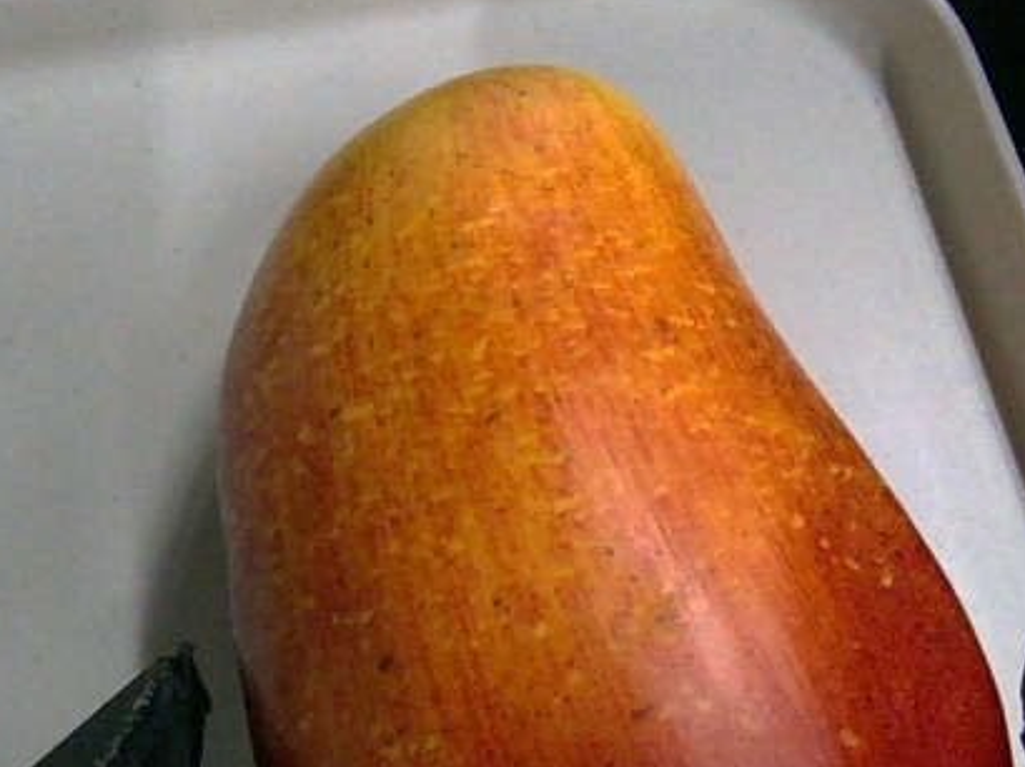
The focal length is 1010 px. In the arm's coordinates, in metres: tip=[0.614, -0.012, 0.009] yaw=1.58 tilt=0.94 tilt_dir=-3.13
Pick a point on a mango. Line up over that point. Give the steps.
Mango: at (595, 580)
Spot straight below the gripper: (606, 679)
Gap right in the picture ≈ -0.003 m
Gap up in the picture ≈ 0.001 m
Picture right, in the arm's axes = (cos(yaw), sin(yaw)) = (cos(1.58), sin(1.58)) = (-0.009, 1.000)
Picture up, in the arm's axes = (-sin(yaw), cos(yaw)) = (-1.000, -0.009)
Move = gap right × picture right + gap up × picture up = -0.003 × (-0.009, 1.000) + 0.001 × (-1.000, -0.009) = (-0.001, -0.003) m
Goal = tip + move = (0.614, -0.012) + (-0.001, -0.003) = (0.613, -0.015) m
Length of the move = √((-0.001)² + (-0.003)²) = 0.003 m
Lined up before moving (within 0.02 m)? 0.003 < 0.02, so yes
